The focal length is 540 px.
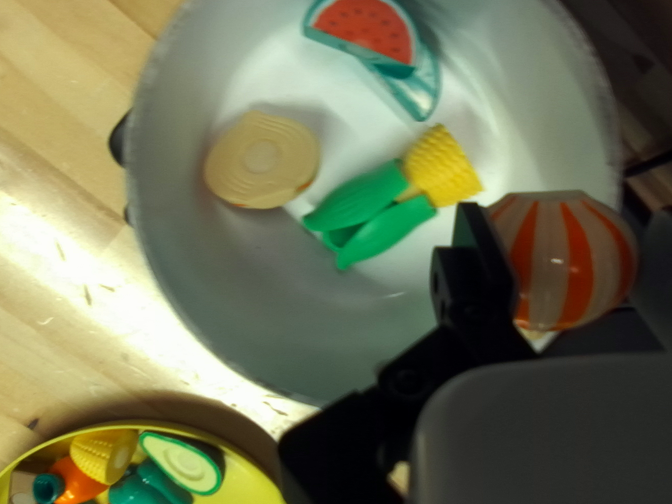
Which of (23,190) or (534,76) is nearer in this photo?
(534,76)

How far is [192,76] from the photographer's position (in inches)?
8.64

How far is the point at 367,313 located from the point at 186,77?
0.140 m

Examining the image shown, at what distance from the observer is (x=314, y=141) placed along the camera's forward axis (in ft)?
0.842

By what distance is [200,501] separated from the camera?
1.397ft

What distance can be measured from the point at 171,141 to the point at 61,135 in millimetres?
167

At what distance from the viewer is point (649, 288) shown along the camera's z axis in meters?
0.146

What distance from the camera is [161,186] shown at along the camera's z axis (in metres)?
0.218

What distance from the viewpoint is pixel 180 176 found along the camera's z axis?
0.235 metres

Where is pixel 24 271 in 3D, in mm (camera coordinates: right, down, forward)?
(-212, 13, 370)

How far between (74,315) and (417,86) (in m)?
0.283

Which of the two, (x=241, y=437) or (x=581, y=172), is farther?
(x=241, y=437)

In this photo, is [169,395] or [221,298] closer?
[221,298]

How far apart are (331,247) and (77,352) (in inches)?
8.90

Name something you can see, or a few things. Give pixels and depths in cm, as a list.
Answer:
- watermelon slice (365, 28): 23.1 cm

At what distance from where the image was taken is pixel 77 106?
0.342 meters

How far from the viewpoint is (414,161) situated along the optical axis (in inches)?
9.91

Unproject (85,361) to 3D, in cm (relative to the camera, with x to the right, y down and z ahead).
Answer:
(-18.0, 7.9, 39.1)
